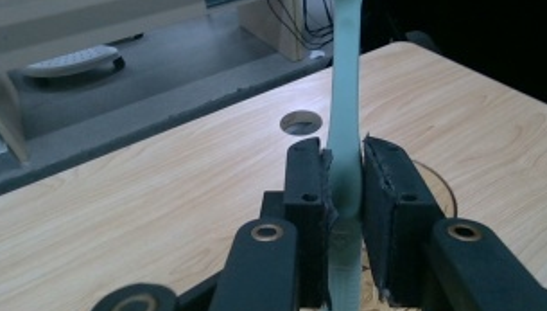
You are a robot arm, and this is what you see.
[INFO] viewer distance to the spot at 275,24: 1.8 metres
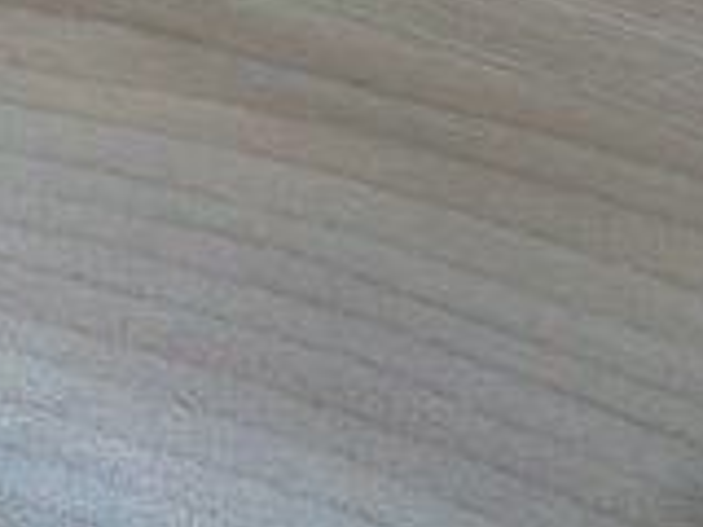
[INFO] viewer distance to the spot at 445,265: 0.1 metres
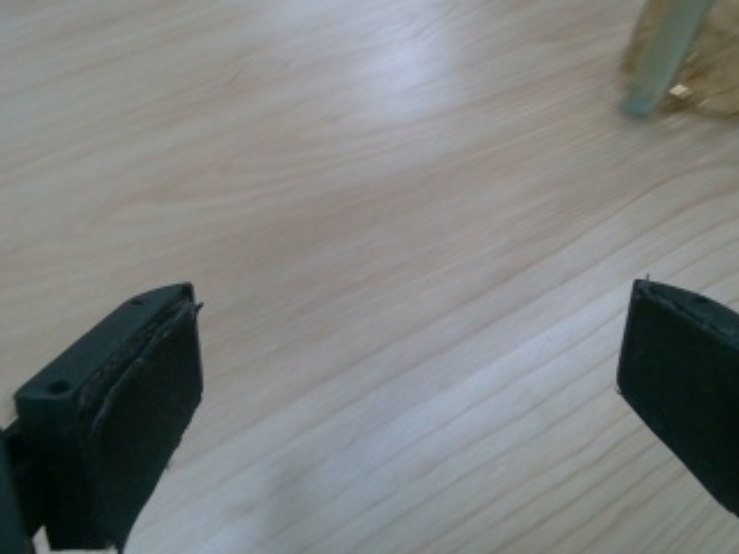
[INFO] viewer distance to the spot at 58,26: 0.3 metres
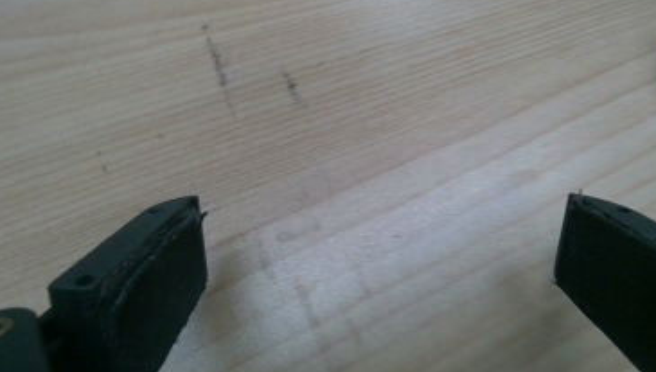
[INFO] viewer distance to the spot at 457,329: 0.1 metres
